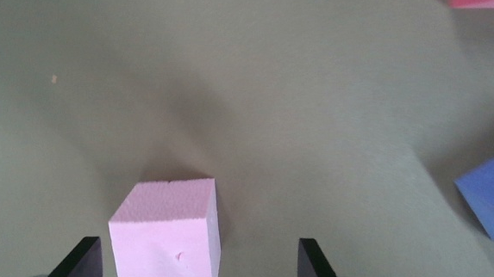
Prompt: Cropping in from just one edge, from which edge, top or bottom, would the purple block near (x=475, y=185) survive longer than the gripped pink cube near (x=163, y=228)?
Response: bottom

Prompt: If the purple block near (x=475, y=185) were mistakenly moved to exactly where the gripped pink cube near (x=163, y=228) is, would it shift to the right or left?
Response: left

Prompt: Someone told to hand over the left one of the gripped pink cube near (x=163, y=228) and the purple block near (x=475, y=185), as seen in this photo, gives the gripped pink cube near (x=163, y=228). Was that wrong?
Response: no

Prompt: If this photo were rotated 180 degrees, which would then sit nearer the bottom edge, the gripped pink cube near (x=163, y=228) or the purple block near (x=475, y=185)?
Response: the purple block

